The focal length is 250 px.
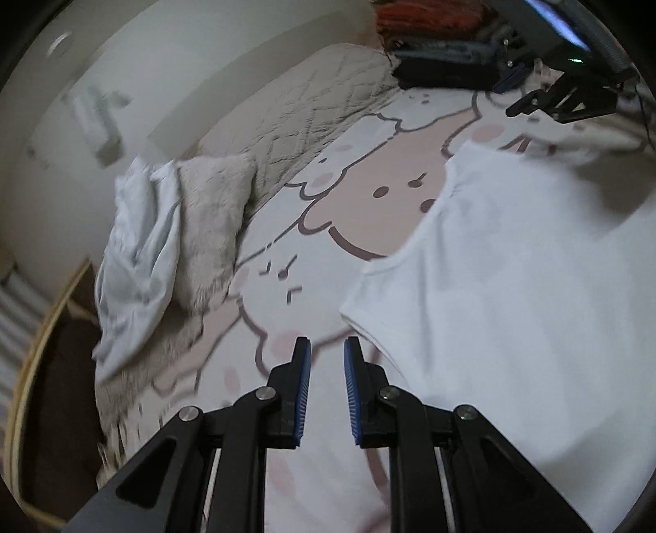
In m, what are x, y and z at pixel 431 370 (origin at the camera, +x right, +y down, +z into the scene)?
(0.081, 0.068, 0.174)

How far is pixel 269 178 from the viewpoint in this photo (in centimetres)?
53.9

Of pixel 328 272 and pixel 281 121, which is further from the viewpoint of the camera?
pixel 281 121

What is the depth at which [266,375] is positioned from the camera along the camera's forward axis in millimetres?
268

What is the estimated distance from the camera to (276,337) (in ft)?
0.960

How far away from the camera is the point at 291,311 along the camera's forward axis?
0.994 ft

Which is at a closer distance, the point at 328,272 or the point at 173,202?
the point at 328,272

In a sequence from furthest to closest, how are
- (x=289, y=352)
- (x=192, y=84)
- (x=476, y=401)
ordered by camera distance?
(x=192, y=84), (x=289, y=352), (x=476, y=401)

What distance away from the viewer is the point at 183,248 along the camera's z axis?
0.410 meters

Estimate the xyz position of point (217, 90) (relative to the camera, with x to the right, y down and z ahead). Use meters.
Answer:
(-0.427, -0.753, 0.717)

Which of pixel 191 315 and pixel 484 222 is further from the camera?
pixel 191 315

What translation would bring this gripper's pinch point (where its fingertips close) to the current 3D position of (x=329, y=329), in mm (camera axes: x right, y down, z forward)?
(4, 14, 125)

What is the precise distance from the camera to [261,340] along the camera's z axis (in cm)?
30.4

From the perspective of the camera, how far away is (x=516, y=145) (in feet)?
0.748

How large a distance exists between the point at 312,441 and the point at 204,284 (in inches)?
13.25

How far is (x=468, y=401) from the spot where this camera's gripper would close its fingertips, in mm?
113

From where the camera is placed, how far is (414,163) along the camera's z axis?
1.056 feet

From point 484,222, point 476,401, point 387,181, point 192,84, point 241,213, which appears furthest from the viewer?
point 192,84

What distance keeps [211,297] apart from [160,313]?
0.104 m

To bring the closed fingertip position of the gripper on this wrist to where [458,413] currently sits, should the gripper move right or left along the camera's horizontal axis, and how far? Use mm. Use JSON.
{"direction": "right", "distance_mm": 42}

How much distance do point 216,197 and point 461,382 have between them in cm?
50.7

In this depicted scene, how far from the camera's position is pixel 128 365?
1.231 feet

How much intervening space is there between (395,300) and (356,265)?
0.228 ft

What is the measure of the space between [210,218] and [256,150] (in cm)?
22.2

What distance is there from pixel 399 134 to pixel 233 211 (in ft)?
1.178

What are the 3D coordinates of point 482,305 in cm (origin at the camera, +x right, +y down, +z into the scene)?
(12.5, 1.9, 17.5)

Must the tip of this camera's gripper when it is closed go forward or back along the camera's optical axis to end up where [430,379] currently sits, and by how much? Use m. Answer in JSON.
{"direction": "forward", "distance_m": 0.040}
